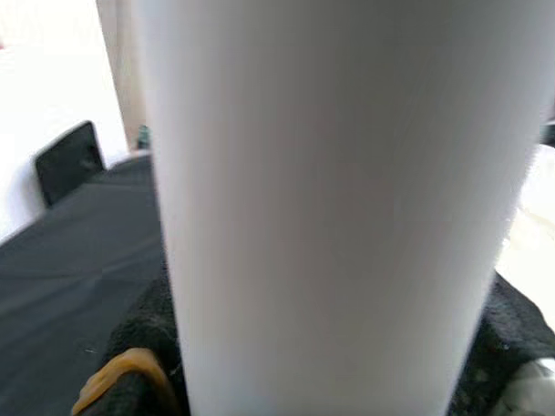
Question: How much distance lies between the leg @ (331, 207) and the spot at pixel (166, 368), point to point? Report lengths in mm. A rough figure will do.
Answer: It comes to 39 mm.

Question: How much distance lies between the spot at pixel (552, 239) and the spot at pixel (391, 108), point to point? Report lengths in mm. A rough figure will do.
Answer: It comes to 392 mm.

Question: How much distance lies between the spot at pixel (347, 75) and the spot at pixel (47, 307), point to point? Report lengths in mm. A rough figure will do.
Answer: It comes to 333 mm.

